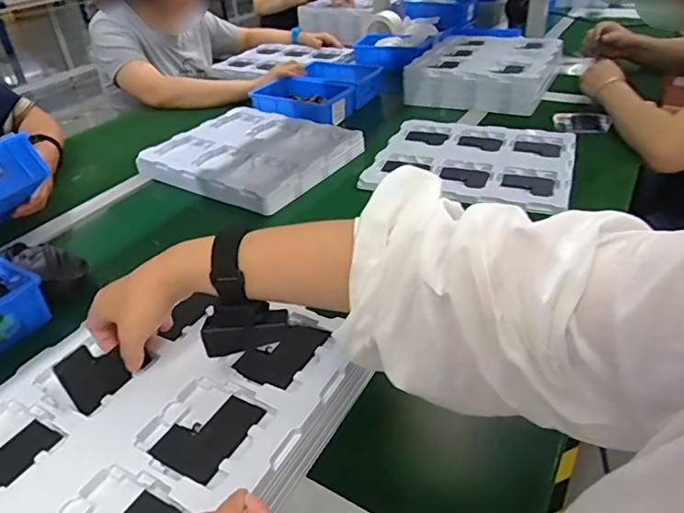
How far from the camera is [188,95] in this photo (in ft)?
3.855

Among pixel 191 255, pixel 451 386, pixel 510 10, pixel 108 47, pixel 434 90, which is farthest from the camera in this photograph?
pixel 510 10

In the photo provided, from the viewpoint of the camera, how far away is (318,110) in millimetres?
1082

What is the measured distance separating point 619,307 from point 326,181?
658 mm

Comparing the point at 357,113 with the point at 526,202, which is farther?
the point at 357,113

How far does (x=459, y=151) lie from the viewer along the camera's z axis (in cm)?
91.6

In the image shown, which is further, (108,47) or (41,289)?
(108,47)

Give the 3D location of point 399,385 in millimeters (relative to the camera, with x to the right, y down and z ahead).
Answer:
(40, 90, 359)

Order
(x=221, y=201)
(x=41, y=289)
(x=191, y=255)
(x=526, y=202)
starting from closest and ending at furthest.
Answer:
1. (x=191, y=255)
2. (x=41, y=289)
3. (x=526, y=202)
4. (x=221, y=201)

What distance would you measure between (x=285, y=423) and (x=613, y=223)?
11.12 inches

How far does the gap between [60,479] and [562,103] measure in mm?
1086

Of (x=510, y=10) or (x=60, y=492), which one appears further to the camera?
(x=510, y=10)

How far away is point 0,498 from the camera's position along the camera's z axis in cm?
38.8

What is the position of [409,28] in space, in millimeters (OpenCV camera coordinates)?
(195, -660, 1494)

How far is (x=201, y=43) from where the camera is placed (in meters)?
1.514

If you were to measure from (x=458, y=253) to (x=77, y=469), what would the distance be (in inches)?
13.17

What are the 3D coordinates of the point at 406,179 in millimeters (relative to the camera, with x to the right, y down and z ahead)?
(47, -56, 375)

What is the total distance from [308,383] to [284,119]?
0.721 meters

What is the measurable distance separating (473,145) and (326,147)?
264 millimetres

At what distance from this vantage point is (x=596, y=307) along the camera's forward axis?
279 millimetres

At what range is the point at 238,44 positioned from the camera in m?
1.649

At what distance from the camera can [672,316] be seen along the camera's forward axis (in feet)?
0.820

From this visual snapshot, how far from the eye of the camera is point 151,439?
42.2cm
